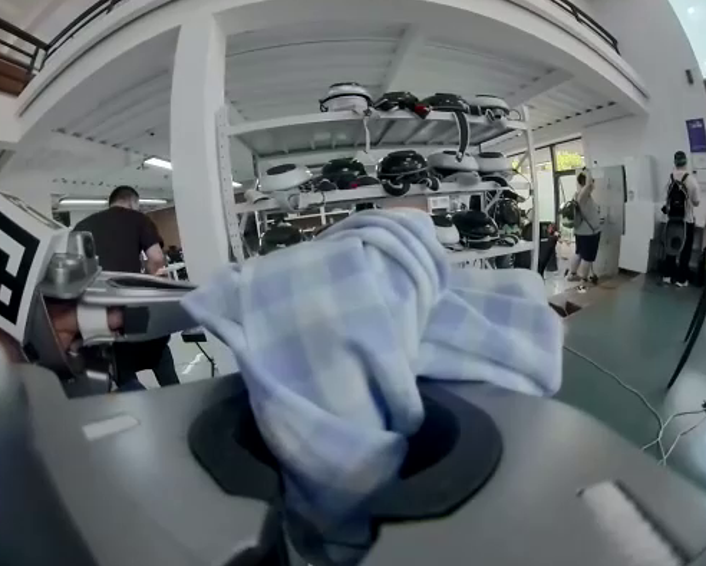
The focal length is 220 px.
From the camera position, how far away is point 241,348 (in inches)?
2.80

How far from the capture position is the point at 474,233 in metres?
1.306

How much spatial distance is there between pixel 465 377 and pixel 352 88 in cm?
132.6

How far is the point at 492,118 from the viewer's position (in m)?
0.951

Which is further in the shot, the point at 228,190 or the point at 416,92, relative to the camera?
the point at 416,92

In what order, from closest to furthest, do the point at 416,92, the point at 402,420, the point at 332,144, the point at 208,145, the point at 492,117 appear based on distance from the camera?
the point at 402,420
the point at 208,145
the point at 492,117
the point at 332,144
the point at 416,92

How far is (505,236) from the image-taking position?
49.11 inches

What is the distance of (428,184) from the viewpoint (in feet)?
3.271

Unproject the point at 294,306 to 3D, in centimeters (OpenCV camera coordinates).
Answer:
(-2.1, 0.9, 7.7)

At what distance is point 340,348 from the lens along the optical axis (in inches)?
2.83

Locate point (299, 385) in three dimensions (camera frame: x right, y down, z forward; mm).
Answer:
(-18, 35, 70)

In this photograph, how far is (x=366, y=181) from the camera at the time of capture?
1.032 meters

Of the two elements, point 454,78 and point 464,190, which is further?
point 454,78

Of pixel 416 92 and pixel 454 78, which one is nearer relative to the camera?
pixel 454 78

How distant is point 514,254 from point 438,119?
4.591ft

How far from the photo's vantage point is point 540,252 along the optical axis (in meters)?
1.641

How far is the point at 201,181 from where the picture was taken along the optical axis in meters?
0.836

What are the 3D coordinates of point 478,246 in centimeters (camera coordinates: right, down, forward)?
(77.1, -20.9, 121.2)

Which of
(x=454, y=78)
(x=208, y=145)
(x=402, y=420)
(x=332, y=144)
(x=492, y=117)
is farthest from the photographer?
(x=454, y=78)

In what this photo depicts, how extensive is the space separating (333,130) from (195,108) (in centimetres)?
75.9

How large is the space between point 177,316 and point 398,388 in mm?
155

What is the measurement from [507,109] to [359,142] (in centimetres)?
105.2

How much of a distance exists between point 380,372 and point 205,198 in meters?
1.148
